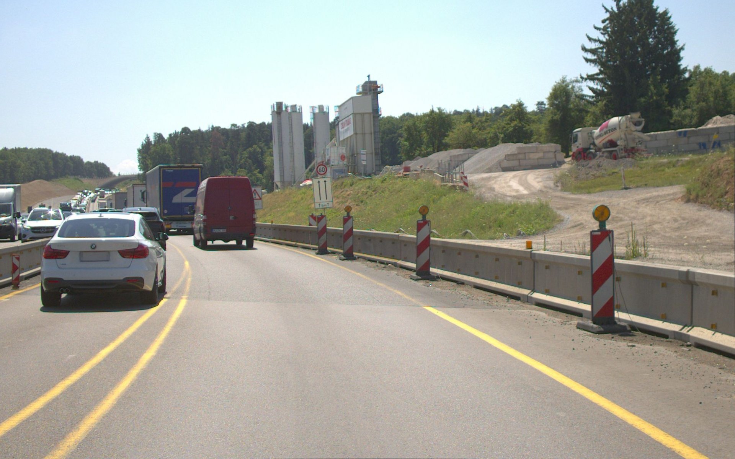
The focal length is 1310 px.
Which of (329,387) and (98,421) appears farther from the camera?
(329,387)

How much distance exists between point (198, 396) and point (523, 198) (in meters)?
64.7

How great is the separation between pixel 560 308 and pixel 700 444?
10.8 m

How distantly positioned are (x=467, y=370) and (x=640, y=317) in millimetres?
4057

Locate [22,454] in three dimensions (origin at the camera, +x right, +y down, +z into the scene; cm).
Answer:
(-216, 144, 827)

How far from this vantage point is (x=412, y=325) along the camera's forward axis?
55.5 feet

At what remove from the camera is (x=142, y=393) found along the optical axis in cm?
1098

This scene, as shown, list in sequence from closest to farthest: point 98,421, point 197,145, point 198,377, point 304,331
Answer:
1. point 98,421
2. point 198,377
3. point 304,331
4. point 197,145

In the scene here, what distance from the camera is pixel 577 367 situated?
12335mm

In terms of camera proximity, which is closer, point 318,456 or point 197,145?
point 318,456

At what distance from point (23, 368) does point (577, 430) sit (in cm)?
633

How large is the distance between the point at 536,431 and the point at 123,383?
426 centimetres

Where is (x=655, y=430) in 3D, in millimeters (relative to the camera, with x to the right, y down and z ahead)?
(1975, 1387, 8919)

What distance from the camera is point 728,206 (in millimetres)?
55354

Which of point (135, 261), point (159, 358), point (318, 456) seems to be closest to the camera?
point (318, 456)

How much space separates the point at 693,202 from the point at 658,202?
9.29 feet

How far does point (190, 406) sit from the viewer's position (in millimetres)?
10162

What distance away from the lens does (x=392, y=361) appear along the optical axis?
13.1 meters

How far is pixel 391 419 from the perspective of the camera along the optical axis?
944 centimetres

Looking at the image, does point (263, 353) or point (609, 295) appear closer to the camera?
point (263, 353)

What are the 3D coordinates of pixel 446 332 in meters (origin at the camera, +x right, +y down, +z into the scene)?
(0.99, 1.31, 15.92)

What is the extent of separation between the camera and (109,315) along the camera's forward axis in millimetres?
19220

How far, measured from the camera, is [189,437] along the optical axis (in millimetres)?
8847
